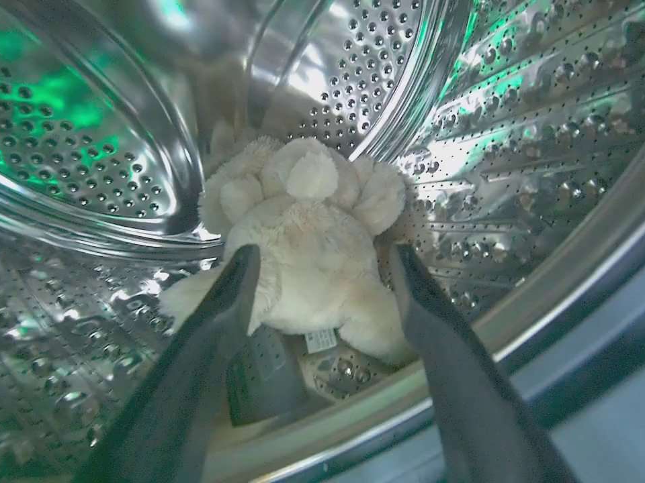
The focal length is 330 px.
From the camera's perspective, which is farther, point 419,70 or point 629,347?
point 419,70

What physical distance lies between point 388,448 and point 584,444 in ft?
0.249

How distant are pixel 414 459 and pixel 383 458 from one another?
13 mm

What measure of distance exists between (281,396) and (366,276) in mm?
104

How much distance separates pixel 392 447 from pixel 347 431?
0.022 m

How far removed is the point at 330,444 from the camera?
0.150 m

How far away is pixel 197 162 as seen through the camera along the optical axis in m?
0.321

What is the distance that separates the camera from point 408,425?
0.147 m

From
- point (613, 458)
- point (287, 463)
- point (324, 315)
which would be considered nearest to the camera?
point (613, 458)

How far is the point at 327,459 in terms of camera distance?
0.146 m

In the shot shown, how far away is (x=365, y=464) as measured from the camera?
0.141m

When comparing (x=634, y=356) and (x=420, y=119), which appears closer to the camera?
(x=634, y=356)

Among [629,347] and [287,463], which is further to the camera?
[287,463]

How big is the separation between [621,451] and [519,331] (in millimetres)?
49

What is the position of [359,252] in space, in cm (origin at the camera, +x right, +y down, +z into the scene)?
(2.8, 0.9, 25.9)

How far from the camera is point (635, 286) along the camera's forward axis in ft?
0.378

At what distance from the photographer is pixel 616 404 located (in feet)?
0.359

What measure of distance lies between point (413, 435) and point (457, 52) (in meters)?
0.324

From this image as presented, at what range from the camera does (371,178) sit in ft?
1.076

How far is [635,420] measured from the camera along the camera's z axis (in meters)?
0.104

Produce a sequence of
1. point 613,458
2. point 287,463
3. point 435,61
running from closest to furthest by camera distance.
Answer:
1. point 613,458
2. point 287,463
3. point 435,61

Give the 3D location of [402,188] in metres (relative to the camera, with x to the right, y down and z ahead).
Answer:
(0.079, -0.053, 0.324)

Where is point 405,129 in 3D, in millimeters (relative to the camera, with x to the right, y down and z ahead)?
(87, -119, 342)
